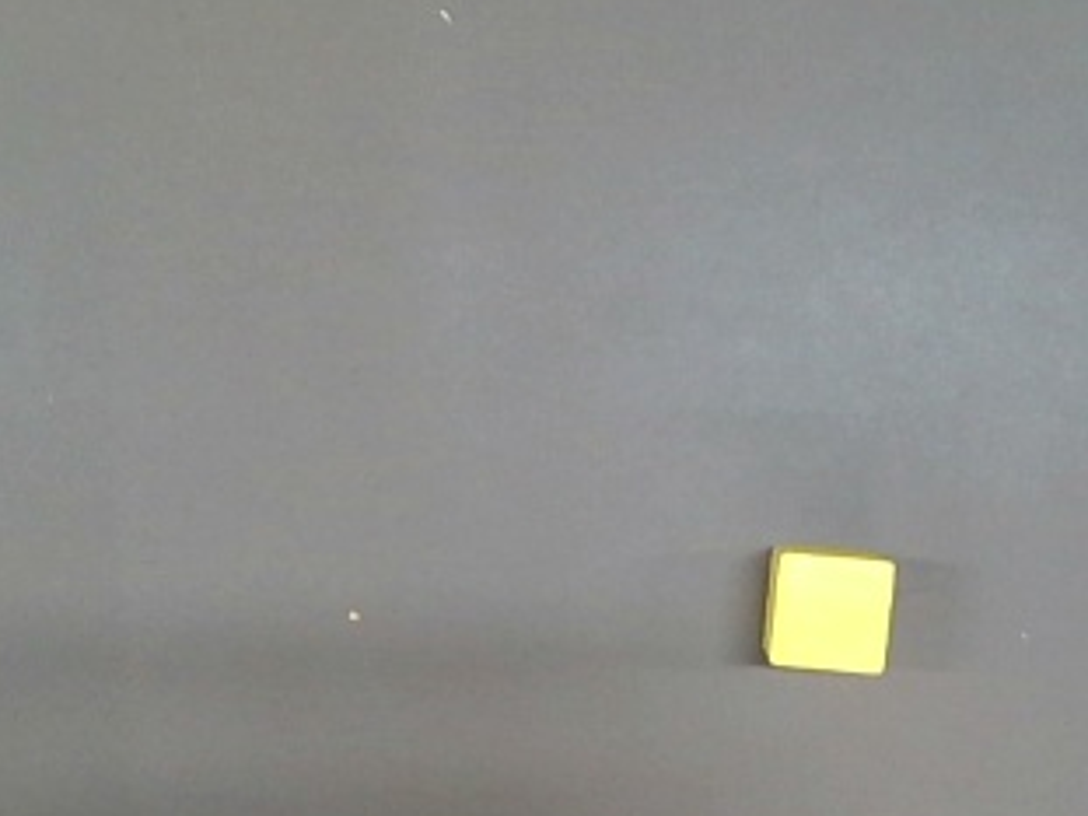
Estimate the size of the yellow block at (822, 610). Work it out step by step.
True span: about 5.2 cm
Endpoints: (766, 605), (888, 616)
Span in the image = sqrt((888 - 766)^2 + (616 - 605)^2) = 122 px
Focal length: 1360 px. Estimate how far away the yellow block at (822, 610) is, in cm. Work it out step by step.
Depth = focal length * true span / span in the image = 1360 * 5.2 / 122 = 58.0 cm
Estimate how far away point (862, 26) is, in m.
0.599
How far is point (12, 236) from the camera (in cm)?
62.1
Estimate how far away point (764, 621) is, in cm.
63.0
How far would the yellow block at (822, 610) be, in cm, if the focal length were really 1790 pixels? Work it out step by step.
Depth = focal length * true span / span in the image = 1790 * 5.2 / 122 = 76.3 cm
